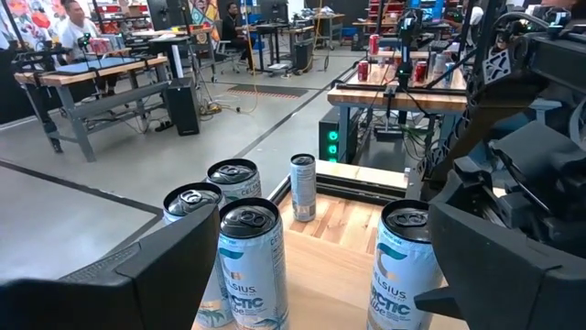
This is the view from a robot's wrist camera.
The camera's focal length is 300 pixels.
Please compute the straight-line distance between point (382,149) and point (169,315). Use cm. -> approx 277.3 centimeters
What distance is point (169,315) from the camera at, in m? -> Its depth is about 0.072 meters.
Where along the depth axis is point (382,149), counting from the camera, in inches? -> 106.7 inches or so.
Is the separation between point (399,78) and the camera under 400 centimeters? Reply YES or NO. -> YES
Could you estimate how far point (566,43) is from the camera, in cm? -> It's about 31.0 centimeters away.
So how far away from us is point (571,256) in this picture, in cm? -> It's 6.5 centimeters away.
